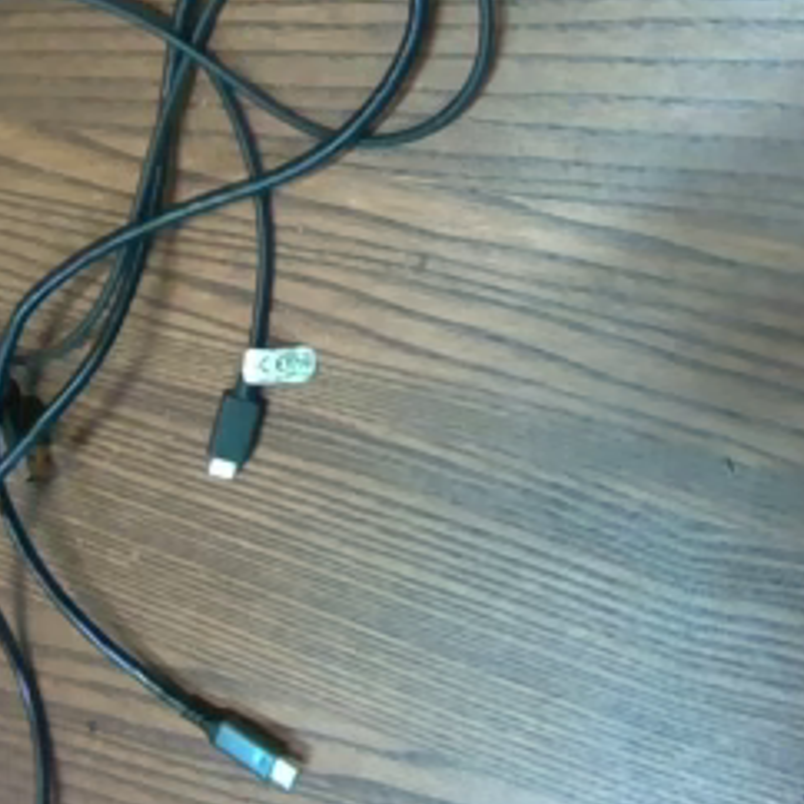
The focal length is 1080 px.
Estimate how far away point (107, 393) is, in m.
0.342
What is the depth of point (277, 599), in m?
0.325
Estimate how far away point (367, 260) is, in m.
0.296
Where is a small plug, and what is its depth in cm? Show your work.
Pixel: (240, 413)
Endpoints: (224, 476), (247, 386)
Size in pixels = √((247 − 224)² + (476 − 386)²) = 93 px
True size ≈ 2.9 cm
Depth = focal length × true size ÷ size in pixels = 1080 × 2.9 ÷ 93 = 33.7 cm
